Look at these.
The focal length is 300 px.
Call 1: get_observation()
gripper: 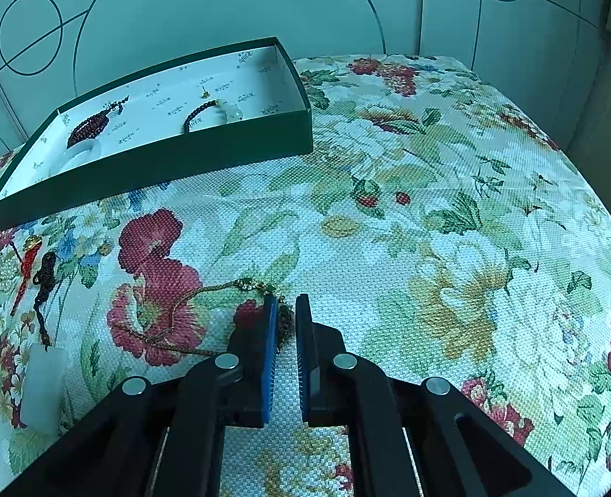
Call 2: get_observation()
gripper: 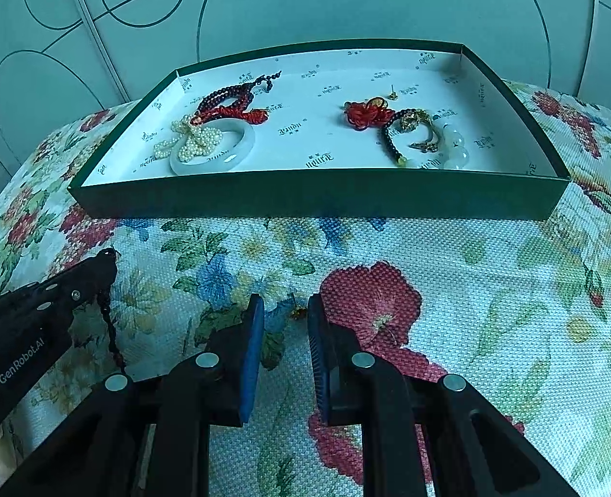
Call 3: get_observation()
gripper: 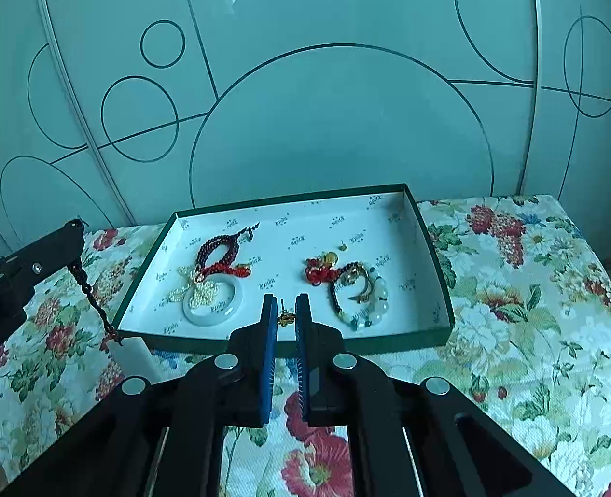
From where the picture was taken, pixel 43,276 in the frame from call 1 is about 149 millimetres away.
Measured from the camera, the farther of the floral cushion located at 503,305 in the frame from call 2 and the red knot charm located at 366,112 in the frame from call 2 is the red knot charm.
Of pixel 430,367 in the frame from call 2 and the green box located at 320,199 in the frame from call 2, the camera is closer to pixel 430,367 in the frame from call 2.
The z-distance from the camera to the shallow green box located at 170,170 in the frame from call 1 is 191 millimetres.
